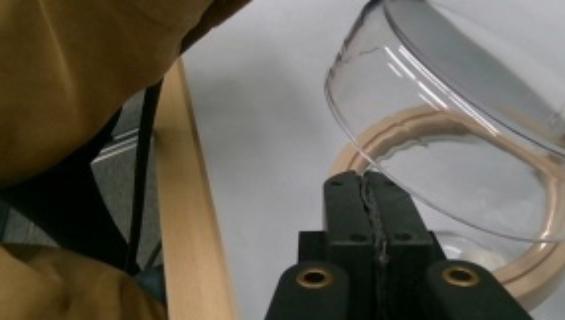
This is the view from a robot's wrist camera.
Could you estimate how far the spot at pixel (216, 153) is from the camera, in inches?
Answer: 12.1
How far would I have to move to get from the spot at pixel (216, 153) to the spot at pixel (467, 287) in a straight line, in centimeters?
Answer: 25.7
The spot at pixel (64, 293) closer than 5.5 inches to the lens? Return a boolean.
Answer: false
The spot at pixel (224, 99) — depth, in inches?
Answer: 13.5
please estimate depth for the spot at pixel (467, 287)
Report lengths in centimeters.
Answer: 6.3
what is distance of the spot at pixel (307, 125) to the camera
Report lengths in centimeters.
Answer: 30.1
